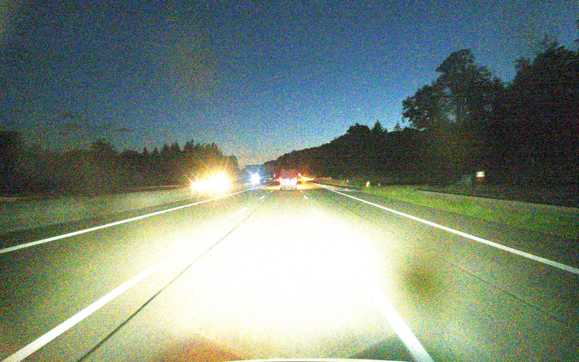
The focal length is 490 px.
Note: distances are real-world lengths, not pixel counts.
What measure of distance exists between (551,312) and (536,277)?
7.31 ft

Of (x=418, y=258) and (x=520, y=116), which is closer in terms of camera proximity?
(x=418, y=258)

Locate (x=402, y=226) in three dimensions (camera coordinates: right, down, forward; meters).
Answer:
(3.66, 1.56, 16.48)

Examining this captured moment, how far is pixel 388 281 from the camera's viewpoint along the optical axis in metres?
7.62

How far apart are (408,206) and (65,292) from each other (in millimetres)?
22561

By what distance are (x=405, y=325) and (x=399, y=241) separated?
24.0 ft

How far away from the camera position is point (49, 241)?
39.3 ft

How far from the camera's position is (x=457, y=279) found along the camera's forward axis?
25.6ft

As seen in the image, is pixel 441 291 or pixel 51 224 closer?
pixel 441 291

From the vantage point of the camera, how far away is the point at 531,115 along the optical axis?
7263cm

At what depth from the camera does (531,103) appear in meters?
73.4

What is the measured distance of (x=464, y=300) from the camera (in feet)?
21.1

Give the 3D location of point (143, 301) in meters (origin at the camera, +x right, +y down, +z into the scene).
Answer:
(-1.93, 1.50, 6.21)

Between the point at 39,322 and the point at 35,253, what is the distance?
17.6 feet

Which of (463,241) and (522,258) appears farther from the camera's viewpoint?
(463,241)

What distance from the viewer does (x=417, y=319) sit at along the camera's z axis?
5.53m

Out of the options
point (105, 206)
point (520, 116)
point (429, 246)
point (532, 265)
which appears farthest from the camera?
point (520, 116)

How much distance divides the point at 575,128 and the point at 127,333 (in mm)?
47957

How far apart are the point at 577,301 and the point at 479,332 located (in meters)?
2.27

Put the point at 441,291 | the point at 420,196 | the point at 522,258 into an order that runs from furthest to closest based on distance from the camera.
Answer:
the point at 420,196 > the point at 522,258 > the point at 441,291

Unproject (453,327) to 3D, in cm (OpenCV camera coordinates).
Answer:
(170, 152, 520)

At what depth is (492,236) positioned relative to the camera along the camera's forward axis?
13.9 metres

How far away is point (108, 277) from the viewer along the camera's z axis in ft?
25.3
